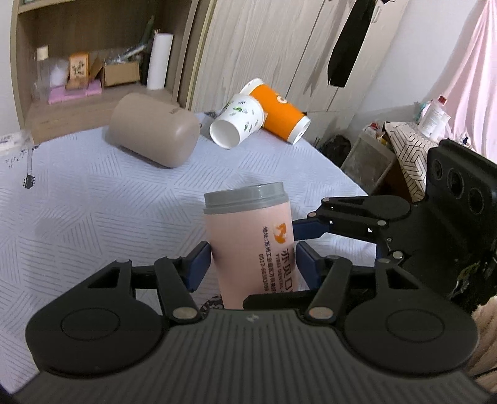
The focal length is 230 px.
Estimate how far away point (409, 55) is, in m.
0.94
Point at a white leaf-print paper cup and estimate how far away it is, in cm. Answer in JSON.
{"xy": [236, 124], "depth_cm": 32.8}
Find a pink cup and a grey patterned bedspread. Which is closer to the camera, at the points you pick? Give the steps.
Pink cup: at (251, 245), depth ≈ 13.2 cm
Grey patterned bedspread: at (77, 217), depth ≈ 19.2 cm
Comparison: 13.2 < 19.2
Closer to the camera: pink cup
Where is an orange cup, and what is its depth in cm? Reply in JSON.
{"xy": [279, 112], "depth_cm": 40.7}
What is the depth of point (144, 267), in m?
0.09
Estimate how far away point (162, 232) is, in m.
0.22
